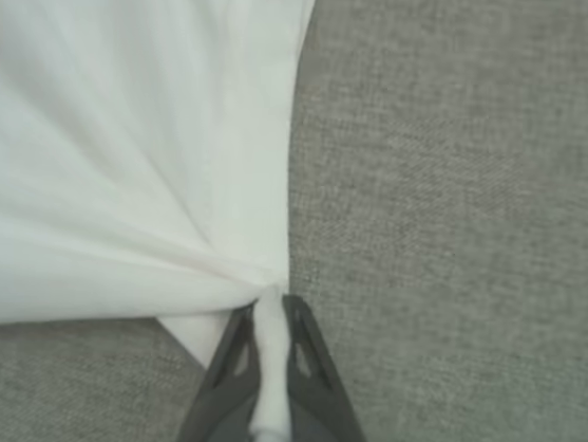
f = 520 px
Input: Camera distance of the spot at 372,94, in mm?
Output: roughly 139 mm
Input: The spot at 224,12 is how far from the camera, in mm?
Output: roughly 136 mm
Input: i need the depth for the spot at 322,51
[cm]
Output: roughly 14.2 cm
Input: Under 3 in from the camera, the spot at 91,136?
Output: nope
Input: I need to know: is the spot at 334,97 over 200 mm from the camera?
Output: nope
